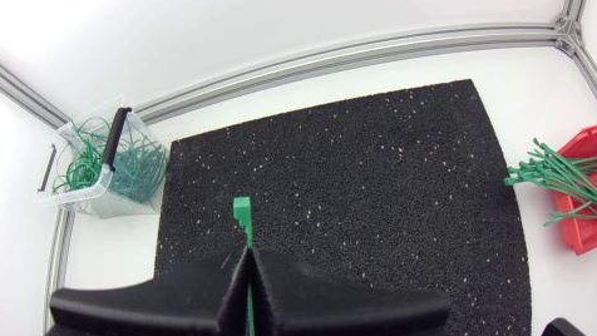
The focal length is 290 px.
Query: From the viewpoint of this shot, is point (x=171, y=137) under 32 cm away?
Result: No
